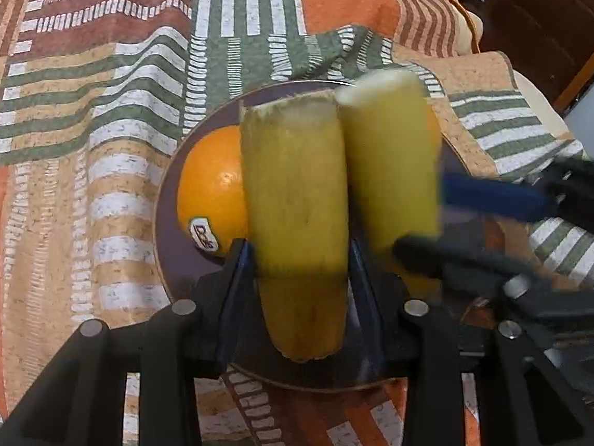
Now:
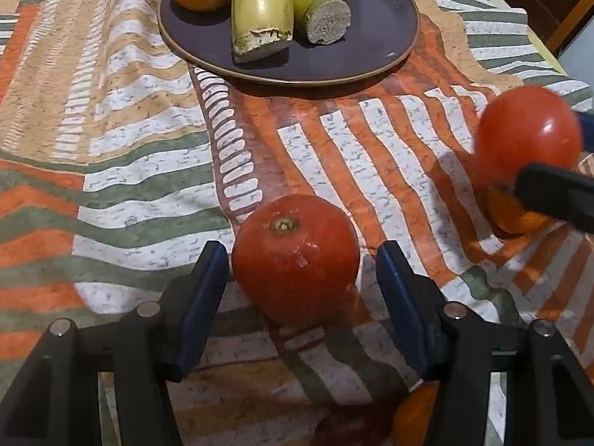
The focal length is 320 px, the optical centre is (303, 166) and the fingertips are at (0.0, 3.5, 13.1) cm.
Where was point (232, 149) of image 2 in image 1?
out of view
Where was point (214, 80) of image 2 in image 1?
[253, 387]
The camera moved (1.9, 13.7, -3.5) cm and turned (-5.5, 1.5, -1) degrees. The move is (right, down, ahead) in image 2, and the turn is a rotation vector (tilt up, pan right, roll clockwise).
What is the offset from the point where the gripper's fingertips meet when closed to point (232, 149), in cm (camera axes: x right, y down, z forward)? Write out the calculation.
In image 1: out of view, so can't triangulate
Estimated depth ≈ 14.6 cm
Right of the camera = (x − centre x) × depth ÷ focal length = (232 − 303) × 14.6 ÷ 320 = -3.2 cm
Down from the camera = (y − centre y) × depth ÷ focal length = (149 − 166) × 14.6 ÷ 320 = -0.8 cm
Offset = (right, down, depth) − fingertips = (-3.2, -0.8, 14.6) − (0.0, 3.5, 13.1) = (-3.2, -4.3, 1.5) cm
If I closed now, would that point be between the fingertips? no
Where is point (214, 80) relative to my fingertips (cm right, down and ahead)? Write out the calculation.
In image 1: (253, 387)
Lens distortion: too large to triangulate
Estimated depth ≈ 16.8 cm
Right of the camera ≈ -4.9 cm
Down from the camera ≈ -4.7 cm
Offset = (right, down, depth) − fingertips = (-4.9, -4.7, 16.8) − (0.0, 3.5, 13.1) = (-4.9, -8.2, 3.7) cm
If I closed now, would that point be between the fingertips? no
